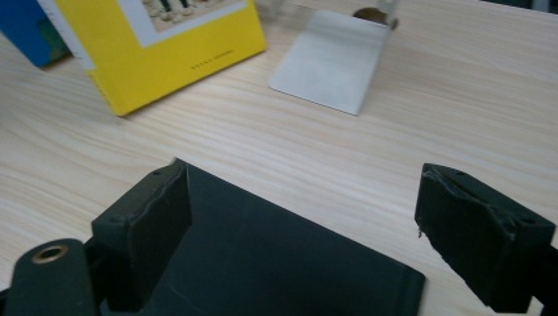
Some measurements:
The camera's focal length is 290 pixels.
- what is distance of the yellow book at (165, 53) to the camera
Answer in inches. No need to be exact. Digits only.
= 9
- Nearer to camera: the point at (249, 19), or the point at (70, 229)?
= point at (70, 229)
- Find the distance between the point at (225, 263) and the camera. Answer in inches. No need to be exact. Digits only.
= 6
- I need to know which of the point at (324, 52) and the point at (98, 109) is farther from the camera.
= point at (324, 52)
- How far from the camera would you say the point at (275, 62) is? Answer in inches. No need to be exact. Digits only.
= 11
- Let me check the distance from the yellow book at (165, 53) to the point at (275, 62). Answer in inches. No need to be exact. Digits only.
= 4
- How far is the point at (51, 87) from me, looking through this camera? Answer in inches. No need to be exact. Digits only.
= 10
